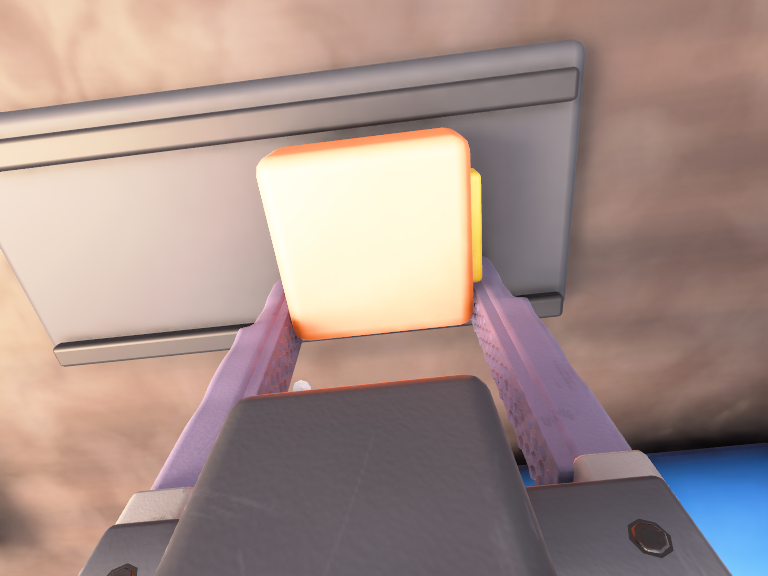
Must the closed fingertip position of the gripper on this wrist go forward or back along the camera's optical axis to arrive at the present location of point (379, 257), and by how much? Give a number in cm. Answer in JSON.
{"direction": "back", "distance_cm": 4.4}

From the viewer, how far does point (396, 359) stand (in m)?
0.199

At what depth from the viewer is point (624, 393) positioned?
21.0 centimetres

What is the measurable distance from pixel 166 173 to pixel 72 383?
126mm

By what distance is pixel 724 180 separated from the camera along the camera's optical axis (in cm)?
16.4

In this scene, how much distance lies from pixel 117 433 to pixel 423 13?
237mm

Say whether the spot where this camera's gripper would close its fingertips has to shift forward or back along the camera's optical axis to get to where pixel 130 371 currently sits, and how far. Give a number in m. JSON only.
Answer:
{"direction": "forward", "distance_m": 0.032}

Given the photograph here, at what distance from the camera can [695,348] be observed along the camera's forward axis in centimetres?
19.9

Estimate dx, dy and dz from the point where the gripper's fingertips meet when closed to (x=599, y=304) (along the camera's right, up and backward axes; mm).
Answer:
(96, -9, -19)

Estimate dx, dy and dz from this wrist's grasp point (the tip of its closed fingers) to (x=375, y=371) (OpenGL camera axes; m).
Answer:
(-0.004, -0.041, -0.034)

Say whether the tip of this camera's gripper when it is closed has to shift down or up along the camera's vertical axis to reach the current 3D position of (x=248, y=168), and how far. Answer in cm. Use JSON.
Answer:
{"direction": "up", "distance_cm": 4.1}

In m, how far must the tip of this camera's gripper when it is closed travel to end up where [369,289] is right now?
0.040

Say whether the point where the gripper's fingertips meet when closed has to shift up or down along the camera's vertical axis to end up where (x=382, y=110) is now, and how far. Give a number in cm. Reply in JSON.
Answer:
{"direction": "up", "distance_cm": 5.5}

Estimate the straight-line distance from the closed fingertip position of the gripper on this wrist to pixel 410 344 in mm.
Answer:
41

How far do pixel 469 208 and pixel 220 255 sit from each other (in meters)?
0.097

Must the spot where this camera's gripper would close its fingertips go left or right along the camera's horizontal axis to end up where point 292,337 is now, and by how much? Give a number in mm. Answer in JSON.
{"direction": "left", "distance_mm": 30}

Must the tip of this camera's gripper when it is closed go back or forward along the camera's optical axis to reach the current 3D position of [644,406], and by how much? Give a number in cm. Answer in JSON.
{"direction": "forward", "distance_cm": 4.6}

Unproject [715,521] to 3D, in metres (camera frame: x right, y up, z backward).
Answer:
(0.138, -0.097, -0.176)

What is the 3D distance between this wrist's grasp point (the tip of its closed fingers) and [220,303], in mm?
67

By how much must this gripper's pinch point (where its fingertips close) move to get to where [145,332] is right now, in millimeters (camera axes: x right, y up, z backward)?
(-100, -20, -8)
